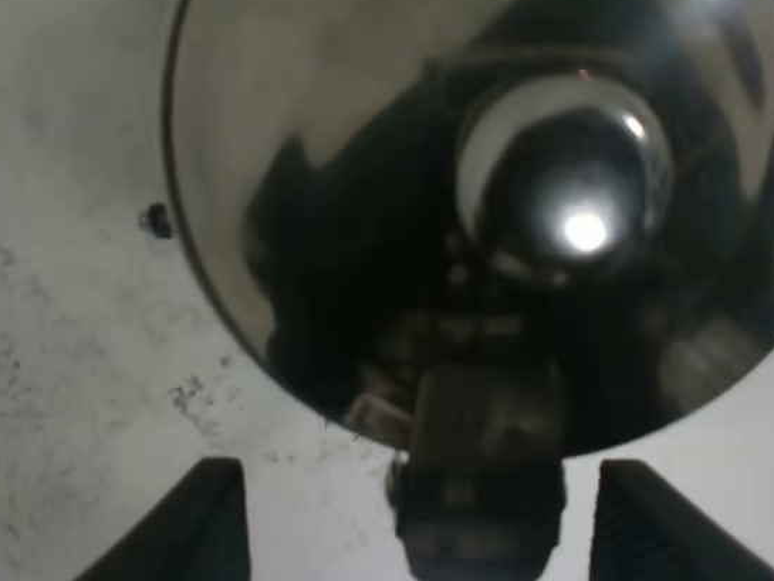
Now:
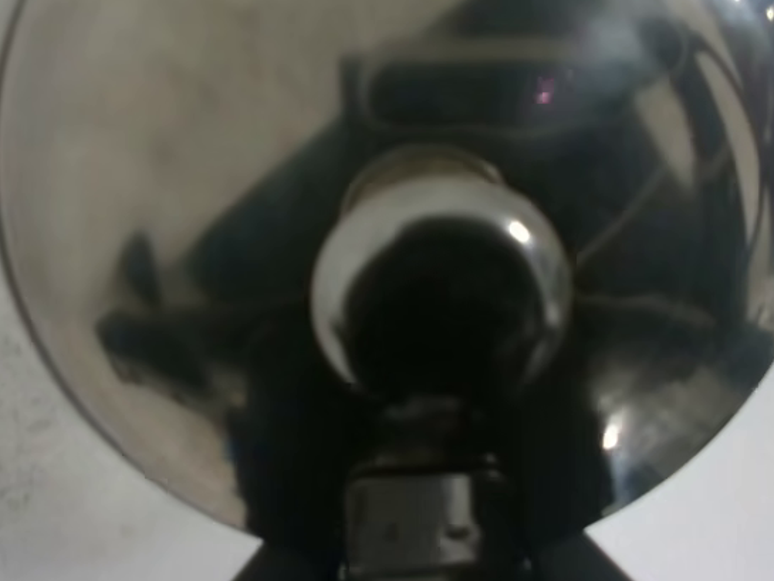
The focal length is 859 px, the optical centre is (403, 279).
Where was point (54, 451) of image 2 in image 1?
[126, 451]
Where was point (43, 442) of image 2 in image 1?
[117, 442]
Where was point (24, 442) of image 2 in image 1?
[99, 442]
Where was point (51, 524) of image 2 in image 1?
[117, 525]
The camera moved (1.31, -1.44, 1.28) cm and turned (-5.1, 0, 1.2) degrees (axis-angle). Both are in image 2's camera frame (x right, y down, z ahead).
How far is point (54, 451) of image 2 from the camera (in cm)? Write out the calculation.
In image 1: (126, 451)
Lens distortion: small
Without the rotation = (126, 451) rotated by (5.1, 0, -1.2) degrees = (133, 378)
Shift in x = 133 - 54 = 79 px
Pixels from centre = 133 - 403 = -270 px
Depth = (focal length · move right - pixels from centre · move ahead) / shift = (859 · 1.31 - (-270) · 1.28) / 79 = (1125.29 - (-345.6)) / 79 = 1470.89 / 79 = 18.6 cm
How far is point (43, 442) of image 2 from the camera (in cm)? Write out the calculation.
In image 1: (117, 442)
Lens distortion: small
Without the rotation = (117, 442) rotated by (5.1, 0, -1.2) degrees = (123, 370)
Shift in x = 123 - 43 = 80 px
Pixels from centre = 123 - 403 = -280 px
Depth = (focal length · move right - pixels from centre · move ahead) / shift = (859 · 1.31 - (-280) · 1.28) / 80 = (1125.29 - (-358.4)) / 80 = 1483.69 / 80 = 18.5 cm
